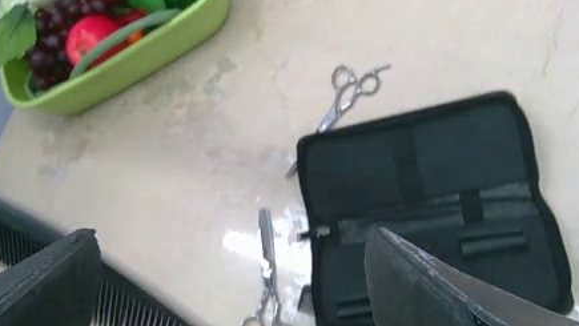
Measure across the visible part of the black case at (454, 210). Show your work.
Physical size ≈ 21.8 cm
Endpoints: (309, 226), (545, 201)
Size in the image = √((545 − 309)² + (226 − 201)²) = 237 px
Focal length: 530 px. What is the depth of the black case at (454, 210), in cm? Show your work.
Distance = focal length × physical size ÷ size in the image = 530 × 21.8 ÷ 237 = 48.8 cm
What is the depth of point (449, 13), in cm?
57.9
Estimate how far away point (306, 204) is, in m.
0.552
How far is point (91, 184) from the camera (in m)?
0.704
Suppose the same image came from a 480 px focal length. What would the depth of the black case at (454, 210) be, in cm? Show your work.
Distance = focal length × physical size ÷ size in the image = 480 × 21.8 ÷ 237 = 44.2 cm
